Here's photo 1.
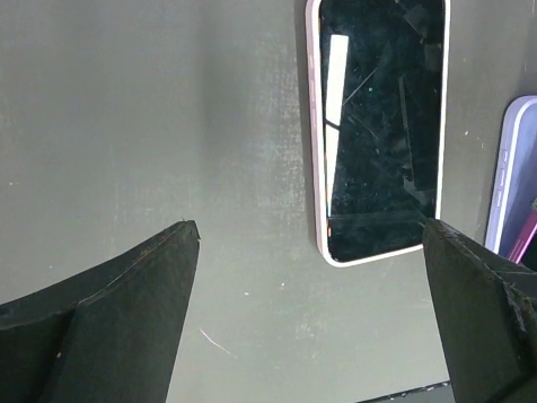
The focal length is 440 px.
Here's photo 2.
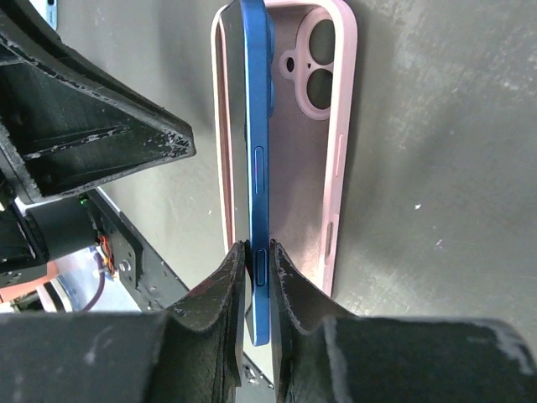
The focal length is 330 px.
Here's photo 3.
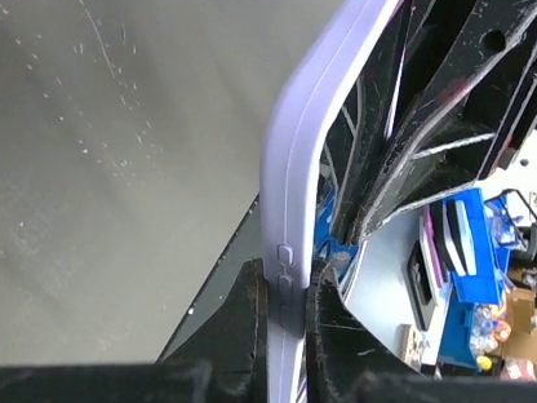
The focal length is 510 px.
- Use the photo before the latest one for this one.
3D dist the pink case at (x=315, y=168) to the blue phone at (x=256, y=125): 4.9 cm.
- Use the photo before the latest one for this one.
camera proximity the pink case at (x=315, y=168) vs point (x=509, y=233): Point (x=509, y=233).
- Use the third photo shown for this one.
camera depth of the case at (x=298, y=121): 9.7 cm.
